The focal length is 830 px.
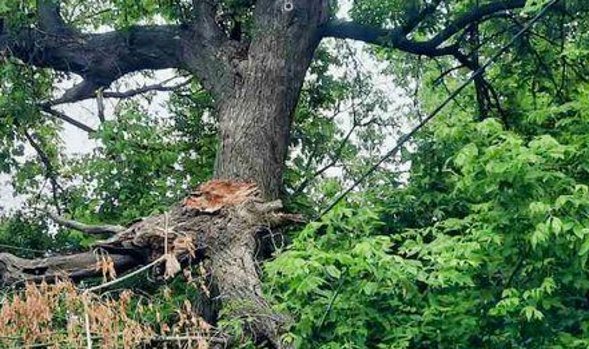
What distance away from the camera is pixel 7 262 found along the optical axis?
251 inches

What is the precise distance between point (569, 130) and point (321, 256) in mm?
2490

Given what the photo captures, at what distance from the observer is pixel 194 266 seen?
22.4 feet

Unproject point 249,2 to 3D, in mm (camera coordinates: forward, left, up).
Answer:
(9241, 511, 1899)

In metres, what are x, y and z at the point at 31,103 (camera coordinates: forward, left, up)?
(8.49, 2.74, 0.74)

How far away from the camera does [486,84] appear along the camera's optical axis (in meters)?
8.75

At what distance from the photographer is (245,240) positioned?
6611 millimetres

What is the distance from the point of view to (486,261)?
577 centimetres

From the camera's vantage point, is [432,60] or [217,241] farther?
[432,60]

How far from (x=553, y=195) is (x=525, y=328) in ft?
3.13

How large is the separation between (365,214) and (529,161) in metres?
1.24

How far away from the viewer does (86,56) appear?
8691 millimetres

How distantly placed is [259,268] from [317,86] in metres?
4.00

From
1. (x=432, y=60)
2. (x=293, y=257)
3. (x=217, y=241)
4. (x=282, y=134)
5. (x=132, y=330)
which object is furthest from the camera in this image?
(x=432, y=60)

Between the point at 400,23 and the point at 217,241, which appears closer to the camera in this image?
the point at 217,241

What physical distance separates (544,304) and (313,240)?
1.59 metres

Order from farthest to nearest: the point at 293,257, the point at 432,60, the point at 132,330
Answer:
the point at 432,60 → the point at 293,257 → the point at 132,330

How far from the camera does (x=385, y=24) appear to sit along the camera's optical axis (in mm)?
9183

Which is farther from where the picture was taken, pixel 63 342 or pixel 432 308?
pixel 432 308

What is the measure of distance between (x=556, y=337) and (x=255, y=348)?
205 centimetres

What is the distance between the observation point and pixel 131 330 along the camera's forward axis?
14.8 ft

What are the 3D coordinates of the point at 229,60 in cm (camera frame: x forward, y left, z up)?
(839, 67, 114)

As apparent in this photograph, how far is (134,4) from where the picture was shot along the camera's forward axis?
29.6ft
